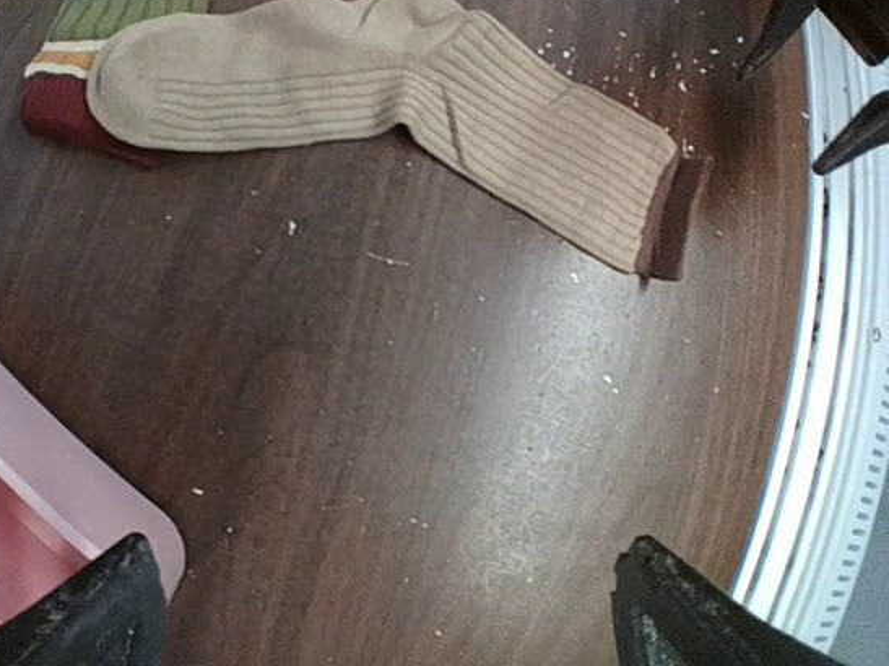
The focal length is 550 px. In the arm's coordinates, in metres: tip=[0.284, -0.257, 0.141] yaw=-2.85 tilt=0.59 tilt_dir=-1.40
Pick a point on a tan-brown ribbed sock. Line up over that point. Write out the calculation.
Tan-brown ribbed sock: at (306, 69)
Where the gripper would land: (361, 466)
Gap right in the picture ≈ -0.029 m
Gap up in the picture ≈ 0.177 m
Picture right, in the arm's axes = (cos(yaw), sin(yaw)) = (cos(-2.85), sin(-2.85)) = (-0.958, -0.287)
Picture up, in the arm's axes = (-sin(yaw), cos(yaw)) = (0.287, -0.958)
Move = gap right * picture right + gap up * picture up = -0.029 * (-0.958, -0.287) + 0.177 * (0.287, -0.958) = (0.079, -0.161) m
New position = tip + move = (0.284, -0.257) + (0.079, -0.161) = (0.363, -0.418) m
Distance to move = sqrt(0.079^2 + (-0.161)^2) = 0.179 m
Lined up already (within 0.02 m)? 0.179 >= 0.02, so no
